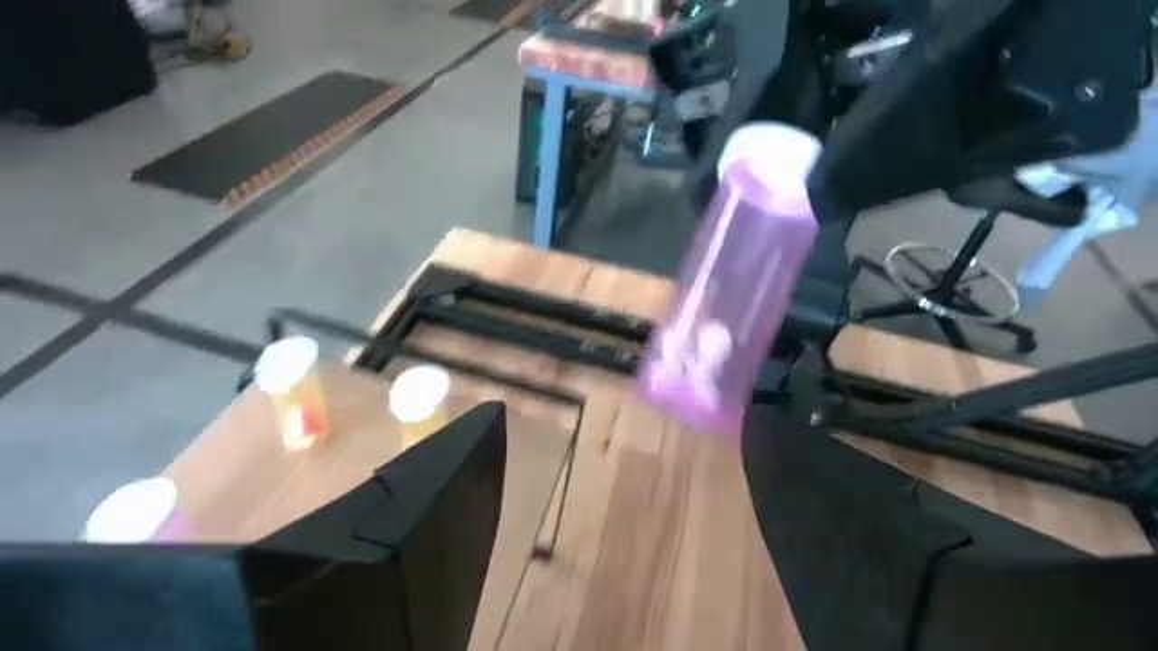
- width across the white cap at pixel [286, 360]: 1.3 inches
